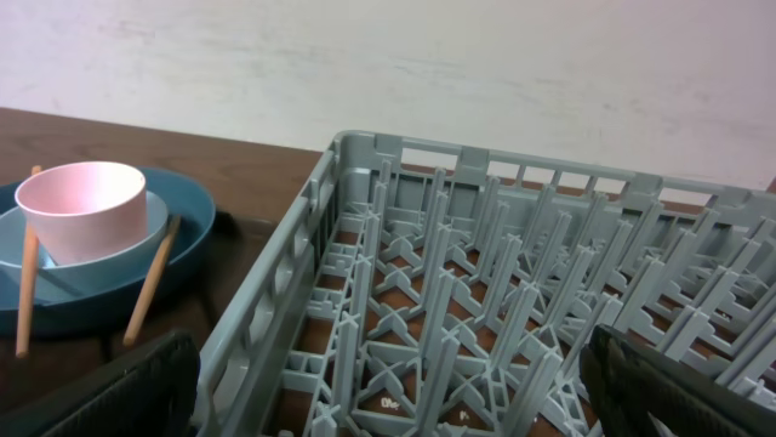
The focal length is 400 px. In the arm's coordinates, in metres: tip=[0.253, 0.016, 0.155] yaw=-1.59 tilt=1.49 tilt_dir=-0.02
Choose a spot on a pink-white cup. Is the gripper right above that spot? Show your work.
Pink-white cup: at (81, 199)
Going straight down, the gripper lands: below the image
Offset right in the image ≈ -0.226 m
Offset up in the image ≈ 0.197 m
Image right, in the arm's axes = (cos(yaw), sin(yaw)) = (cos(-1.59), sin(-1.59)) = (-0.019, -1.000)
Image up, in the arm's axes = (-sin(yaw), cos(yaw)) = (1.000, -0.019)
Move = offset right × image right + offset up × image up = -0.226 × (-0.019, -1.000) + 0.197 × (1.000, -0.019) = (0.201, 0.222) m
New position = tip + move = (0.253, 0.016) + (0.201, 0.222) = (0.454, 0.238) m
Distance to move = √(0.201² + 0.222²) = 0.299 m
Lined up (within 0.02 m)? 0.299 ≥ 0.02, so no
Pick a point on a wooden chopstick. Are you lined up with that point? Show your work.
Wooden chopstick: at (163, 253)
Going straight down, the gripper lands: below the image
Offset right in the image ≈ -0.154 m
Offset up in the image ≈ 0.168 m
Image right, in the arm's axes = (cos(yaw), sin(yaw)) = (cos(-1.59), sin(-1.59)) = (-0.019, -1.000)
Image up, in the arm's axes = (-sin(yaw), cos(yaw)) = (1.000, -0.019)
Move = offset right × image right + offset up × image up = -0.154 × (-0.019, -1.000) + 0.168 × (1.000, -0.019) = (0.171, 0.151) m
New position = tip + move = (0.253, 0.016) + (0.171, 0.151) = (0.424, 0.167) m
Distance to move = √(0.171² + 0.151²) = 0.228 m
Lined up (within 0.02 m)? 0.228 ≥ 0.02, so no
